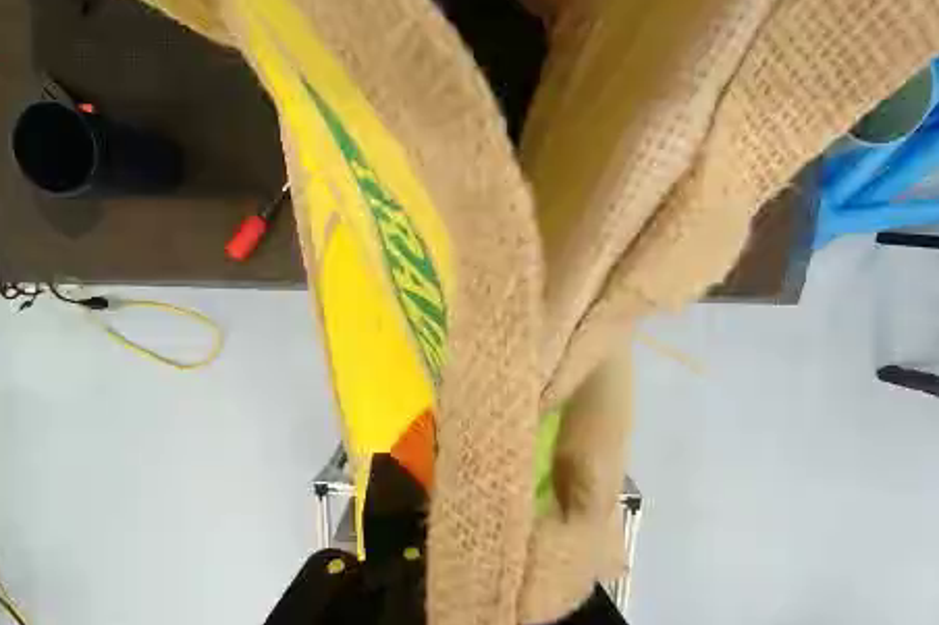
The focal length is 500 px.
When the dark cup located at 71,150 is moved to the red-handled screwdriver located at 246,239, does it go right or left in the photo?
right
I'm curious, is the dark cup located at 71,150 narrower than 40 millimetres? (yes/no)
no
